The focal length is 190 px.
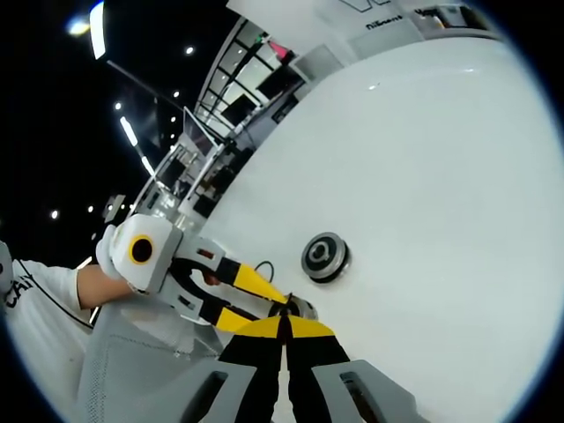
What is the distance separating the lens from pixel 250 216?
33.9 centimetres

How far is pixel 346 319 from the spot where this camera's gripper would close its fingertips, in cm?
4.3

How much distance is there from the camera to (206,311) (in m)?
0.139

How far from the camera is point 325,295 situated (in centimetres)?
14.5

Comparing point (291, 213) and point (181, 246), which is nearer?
point (181, 246)

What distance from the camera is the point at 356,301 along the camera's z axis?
122 millimetres

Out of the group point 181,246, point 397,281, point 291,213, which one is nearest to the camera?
point 397,281

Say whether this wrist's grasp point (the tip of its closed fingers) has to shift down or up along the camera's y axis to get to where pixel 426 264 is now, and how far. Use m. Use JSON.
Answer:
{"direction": "up", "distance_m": 0.034}

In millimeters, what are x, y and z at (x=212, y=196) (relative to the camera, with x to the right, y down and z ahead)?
(-1550, -605, 3811)

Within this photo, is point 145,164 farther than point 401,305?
Yes

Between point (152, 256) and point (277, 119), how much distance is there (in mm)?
2118

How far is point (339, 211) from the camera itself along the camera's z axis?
0.619 feet

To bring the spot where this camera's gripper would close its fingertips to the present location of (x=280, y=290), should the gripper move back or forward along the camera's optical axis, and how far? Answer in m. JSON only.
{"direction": "forward", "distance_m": 0.057}

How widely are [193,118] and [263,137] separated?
1.676 meters

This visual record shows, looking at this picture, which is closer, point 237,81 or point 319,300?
point 319,300

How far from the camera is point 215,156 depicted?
2.189 feet

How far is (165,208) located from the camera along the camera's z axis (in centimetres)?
448.9

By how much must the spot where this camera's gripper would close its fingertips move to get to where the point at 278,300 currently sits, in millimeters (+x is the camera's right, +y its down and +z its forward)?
(-8, -3, 13)

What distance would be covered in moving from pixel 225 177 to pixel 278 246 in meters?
3.630

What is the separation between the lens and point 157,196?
441.6 cm

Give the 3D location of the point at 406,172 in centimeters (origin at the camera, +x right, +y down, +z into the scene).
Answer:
(12.0, -5.2, 15.0)

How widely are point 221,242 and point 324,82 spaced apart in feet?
2.982

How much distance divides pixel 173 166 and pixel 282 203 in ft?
11.522

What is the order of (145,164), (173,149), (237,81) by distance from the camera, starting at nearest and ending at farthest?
1. (237,81)
2. (145,164)
3. (173,149)

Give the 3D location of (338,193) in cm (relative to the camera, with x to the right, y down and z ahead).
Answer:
(6.3, -3.6, 20.6)

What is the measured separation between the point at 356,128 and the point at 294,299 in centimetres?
27.4

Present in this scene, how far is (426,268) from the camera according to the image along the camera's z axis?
9.7 cm
